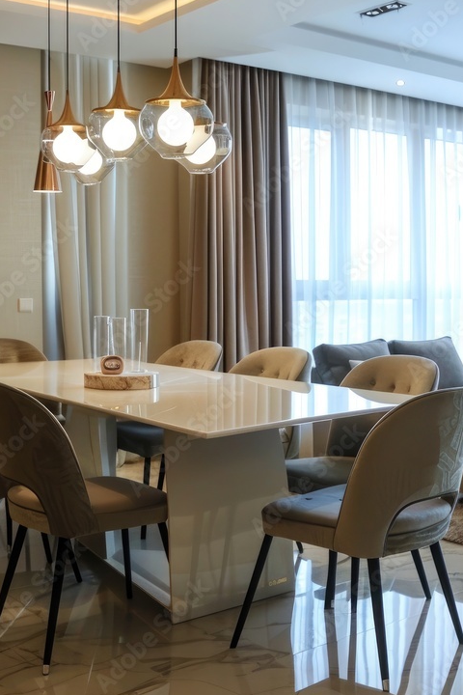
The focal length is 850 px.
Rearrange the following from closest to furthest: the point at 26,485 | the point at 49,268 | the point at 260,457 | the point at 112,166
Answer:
1. the point at 26,485
2. the point at 260,457
3. the point at 112,166
4. the point at 49,268

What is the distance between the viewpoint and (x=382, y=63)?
18.5ft

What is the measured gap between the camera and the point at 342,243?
21.2 ft

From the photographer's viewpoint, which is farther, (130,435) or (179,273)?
(179,273)

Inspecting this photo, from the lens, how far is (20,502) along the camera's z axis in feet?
8.58

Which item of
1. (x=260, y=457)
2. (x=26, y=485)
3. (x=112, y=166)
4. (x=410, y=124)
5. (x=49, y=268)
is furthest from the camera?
(x=410, y=124)

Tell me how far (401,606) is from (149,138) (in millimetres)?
1861

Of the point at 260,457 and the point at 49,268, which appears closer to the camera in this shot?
the point at 260,457

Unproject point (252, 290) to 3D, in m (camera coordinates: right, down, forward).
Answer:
(0.14, -0.39, 5.69)

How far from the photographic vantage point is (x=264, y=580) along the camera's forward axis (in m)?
3.07

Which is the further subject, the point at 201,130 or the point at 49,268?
the point at 49,268

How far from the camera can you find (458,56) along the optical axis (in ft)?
19.6

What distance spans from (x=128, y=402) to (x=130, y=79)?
336 cm

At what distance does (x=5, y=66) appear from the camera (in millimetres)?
5001

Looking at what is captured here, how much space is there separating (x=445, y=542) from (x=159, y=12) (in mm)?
3151

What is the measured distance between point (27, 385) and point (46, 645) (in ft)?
3.43

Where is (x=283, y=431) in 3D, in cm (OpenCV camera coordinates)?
(29, 47, 472)

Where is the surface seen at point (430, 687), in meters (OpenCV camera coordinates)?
(0.55, 0.94, 2.38)

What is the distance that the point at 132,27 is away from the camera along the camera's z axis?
4.79 metres

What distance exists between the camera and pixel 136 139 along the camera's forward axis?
3.34 metres

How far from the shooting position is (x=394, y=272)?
6889 mm

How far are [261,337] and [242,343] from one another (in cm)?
19

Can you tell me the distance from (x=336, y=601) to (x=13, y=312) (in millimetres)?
2911
